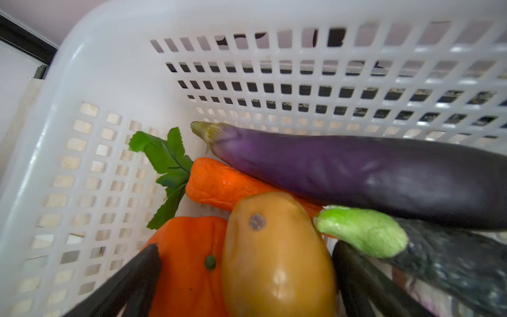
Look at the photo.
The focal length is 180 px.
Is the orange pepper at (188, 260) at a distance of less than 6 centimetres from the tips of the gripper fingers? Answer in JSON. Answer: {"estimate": true}
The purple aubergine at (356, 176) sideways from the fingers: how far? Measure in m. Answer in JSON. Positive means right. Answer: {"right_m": 0.059}
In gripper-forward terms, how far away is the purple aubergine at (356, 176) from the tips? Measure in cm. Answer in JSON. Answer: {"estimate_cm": 1.5}
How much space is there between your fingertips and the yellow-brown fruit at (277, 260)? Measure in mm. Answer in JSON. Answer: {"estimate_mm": 27}
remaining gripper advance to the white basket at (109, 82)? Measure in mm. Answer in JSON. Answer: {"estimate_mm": 62}
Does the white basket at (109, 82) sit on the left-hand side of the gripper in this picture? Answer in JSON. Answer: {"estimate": true}
